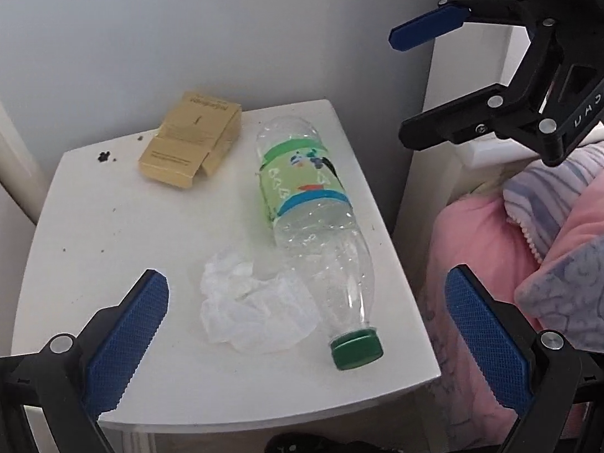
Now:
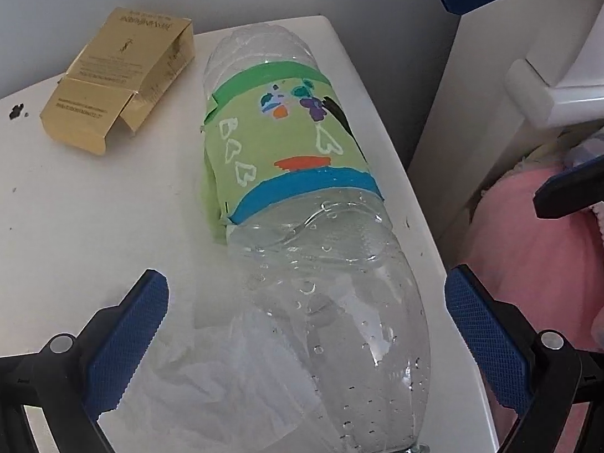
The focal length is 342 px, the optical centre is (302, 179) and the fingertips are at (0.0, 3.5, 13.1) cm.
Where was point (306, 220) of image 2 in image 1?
[311, 215]
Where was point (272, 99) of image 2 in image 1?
[296, 158]
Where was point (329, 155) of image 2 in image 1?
[323, 184]
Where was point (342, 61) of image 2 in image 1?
[338, 133]
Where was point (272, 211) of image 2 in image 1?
[295, 210]
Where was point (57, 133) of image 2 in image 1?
[152, 174]
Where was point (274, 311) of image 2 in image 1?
[299, 269]
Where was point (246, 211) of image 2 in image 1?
[284, 210]
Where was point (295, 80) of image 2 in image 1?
[307, 148]
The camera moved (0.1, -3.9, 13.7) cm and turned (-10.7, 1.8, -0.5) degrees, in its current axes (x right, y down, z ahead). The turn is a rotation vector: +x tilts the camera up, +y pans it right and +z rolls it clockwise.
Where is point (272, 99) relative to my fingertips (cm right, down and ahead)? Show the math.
Same point in image 1: (296, 158)
Lens distortion: too large to triangulate
Estimated depth ~ 13.8 cm
Right of the camera = (x - centre x) * depth / focal length = (272 - 302) * 13.8 / 342 = -1.2 cm
Down from the camera = (y - centre y) * depth / focal length = (99 - 179) * 13.8 / 342 = -3.2 cm
Offset = (right, down, depth) - fingertips = (-1.2, -3.2, 13.8) - (0.0, 3.5, 13.1) = (-1.2, -6.7, 0.7) cm
Between the fingers? no
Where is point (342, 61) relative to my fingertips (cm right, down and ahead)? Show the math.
Same point in image 1: (338, 133)
Lens distortion: too large to triangulate
Estimated depth ~ 24.9 cm
Right of the camera ~ 3.1 cm
Down from the camera ~ -9.0 cm
Offset = (right, down, depth) - fingertips = (3.1, -9.0, 24.9) - (0.0, 3.5, 13.1) = (3.1, -12.5, 11.8) cm
Between the fingers? no
